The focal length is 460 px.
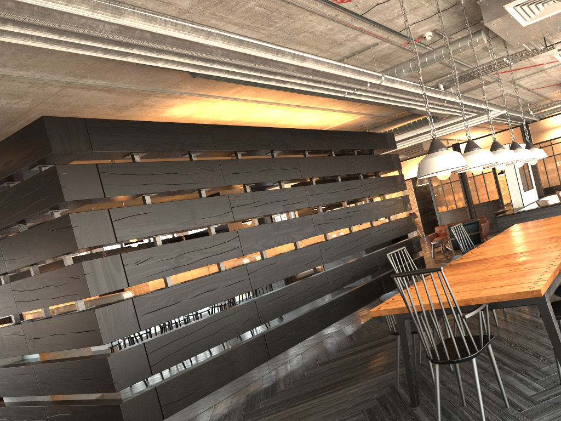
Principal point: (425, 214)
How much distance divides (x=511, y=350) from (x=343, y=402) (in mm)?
1435

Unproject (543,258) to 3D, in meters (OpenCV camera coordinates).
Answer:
(0.86, 0.32, 3.31)

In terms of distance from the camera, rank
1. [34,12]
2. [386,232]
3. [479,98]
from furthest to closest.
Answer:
[479,98] → [386,232] → [34,12]

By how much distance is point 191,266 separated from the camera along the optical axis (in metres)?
4.34

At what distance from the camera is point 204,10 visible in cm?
325

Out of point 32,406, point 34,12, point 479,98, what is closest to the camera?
point 34,12

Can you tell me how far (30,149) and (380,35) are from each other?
310cm

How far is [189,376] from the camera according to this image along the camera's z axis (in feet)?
13.5

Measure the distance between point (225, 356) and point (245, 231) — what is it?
1.31 metres

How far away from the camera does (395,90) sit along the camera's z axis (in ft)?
17.4

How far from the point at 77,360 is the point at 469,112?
6386 millimetres

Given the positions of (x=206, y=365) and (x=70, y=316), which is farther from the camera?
(x=206, y=365)

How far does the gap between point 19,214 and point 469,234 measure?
7093 millimetres

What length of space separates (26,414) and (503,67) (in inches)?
253

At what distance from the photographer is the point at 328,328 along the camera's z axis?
5.91 metres

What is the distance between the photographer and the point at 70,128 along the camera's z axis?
144 inches

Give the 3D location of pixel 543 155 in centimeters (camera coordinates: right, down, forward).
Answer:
(137, -69, 527)

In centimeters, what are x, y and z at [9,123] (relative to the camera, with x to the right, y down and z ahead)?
(-403, -89, 441)

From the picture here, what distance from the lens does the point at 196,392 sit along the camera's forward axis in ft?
13.6

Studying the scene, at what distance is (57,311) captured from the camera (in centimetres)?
455

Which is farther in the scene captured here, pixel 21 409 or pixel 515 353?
pixel 21 409

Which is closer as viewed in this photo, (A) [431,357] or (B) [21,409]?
(A) [431,357]

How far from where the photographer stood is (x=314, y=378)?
4.38m
